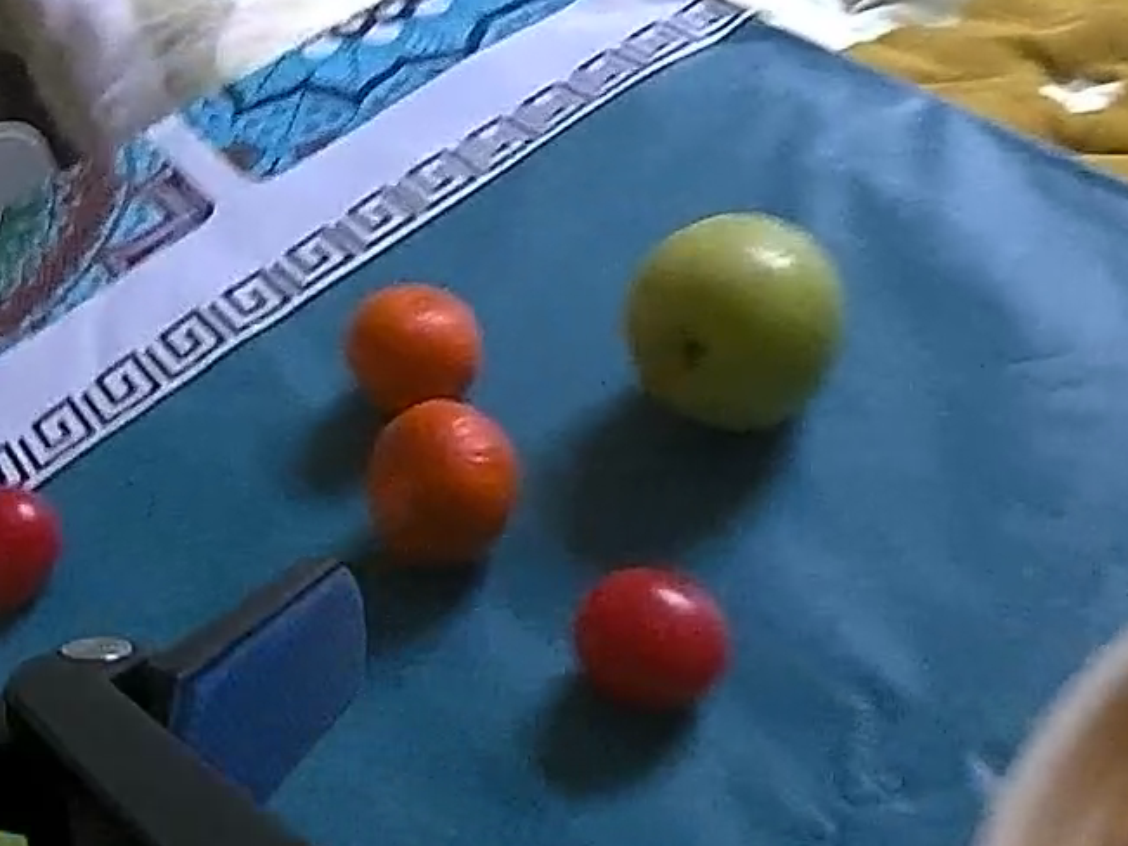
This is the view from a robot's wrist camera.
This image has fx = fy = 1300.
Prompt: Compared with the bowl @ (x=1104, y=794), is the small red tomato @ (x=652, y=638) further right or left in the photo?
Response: Left.

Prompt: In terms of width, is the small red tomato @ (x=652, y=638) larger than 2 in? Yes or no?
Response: No.

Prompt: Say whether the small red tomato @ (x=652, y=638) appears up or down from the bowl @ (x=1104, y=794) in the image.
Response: Up.

